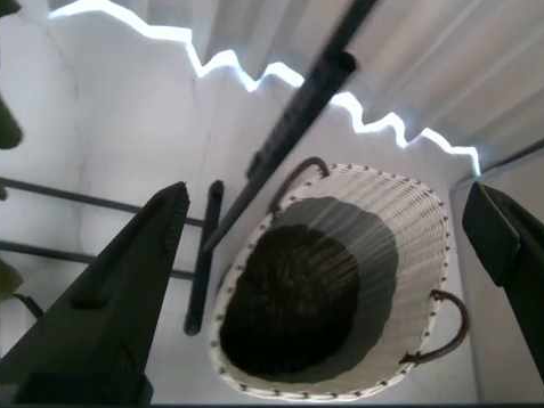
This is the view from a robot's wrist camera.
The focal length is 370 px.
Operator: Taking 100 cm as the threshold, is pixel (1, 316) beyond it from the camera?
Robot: no
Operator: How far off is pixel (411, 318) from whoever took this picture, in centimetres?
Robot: Roughly 65.3 cm.
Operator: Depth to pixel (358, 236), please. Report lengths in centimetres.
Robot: Depth: 91.2 cm.
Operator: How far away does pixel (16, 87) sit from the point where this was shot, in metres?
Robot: About 0.970 m.
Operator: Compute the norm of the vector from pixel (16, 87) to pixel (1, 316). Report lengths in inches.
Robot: Best guess: 22.1 in.
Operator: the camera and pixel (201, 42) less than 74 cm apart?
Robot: no
